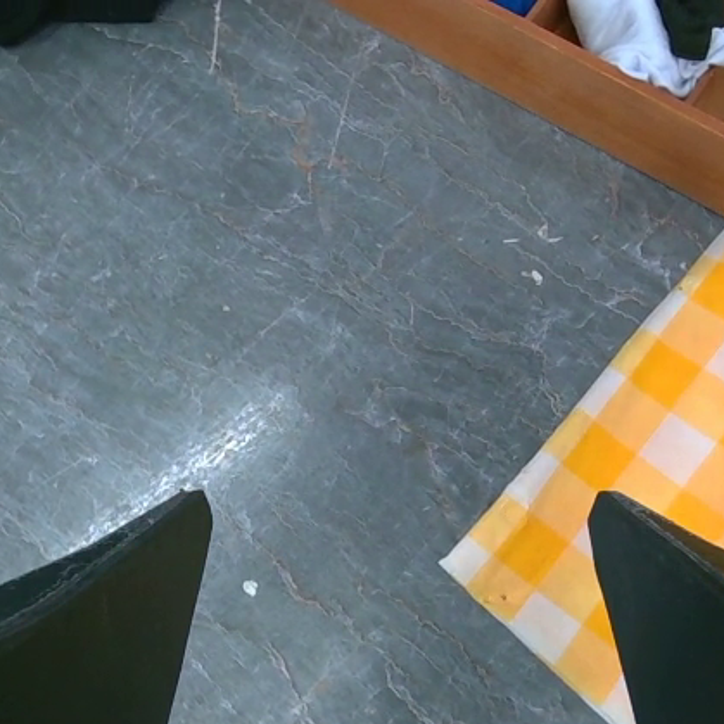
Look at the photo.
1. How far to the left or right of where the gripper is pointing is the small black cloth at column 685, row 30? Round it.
The off-center distance of the small black cloth at column 685, row 30 from the gripper centerline is 5 in to the right.
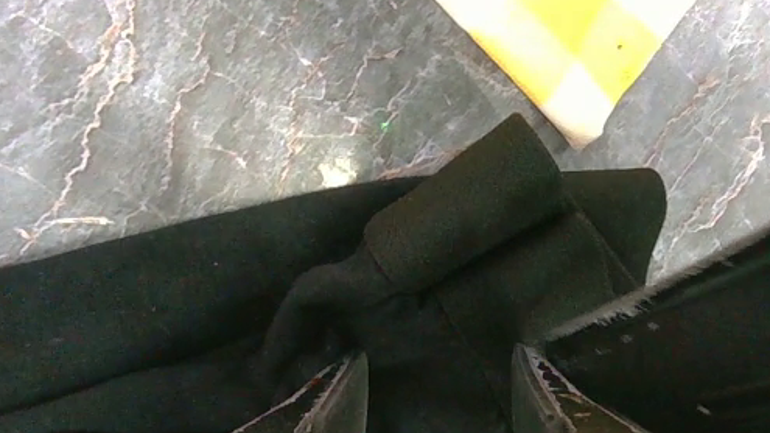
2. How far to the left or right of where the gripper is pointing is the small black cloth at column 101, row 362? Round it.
The off-center distance of the small black cloth at column 101, row 362 from the gripper centerline is 3 in to the left.
